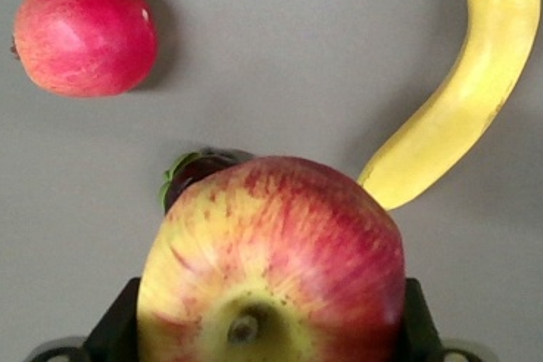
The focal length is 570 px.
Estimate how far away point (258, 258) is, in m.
0.128
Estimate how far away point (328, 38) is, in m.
0.353
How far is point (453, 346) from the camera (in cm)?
12.0
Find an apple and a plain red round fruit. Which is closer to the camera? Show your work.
Apple: pixel (271, 302), depth ~ 12.9 cm
Plain red round fruit: pixel (86, 41), depth ~ 30.9 cm
Depths: 12.9 < 30.9
Answer: apple
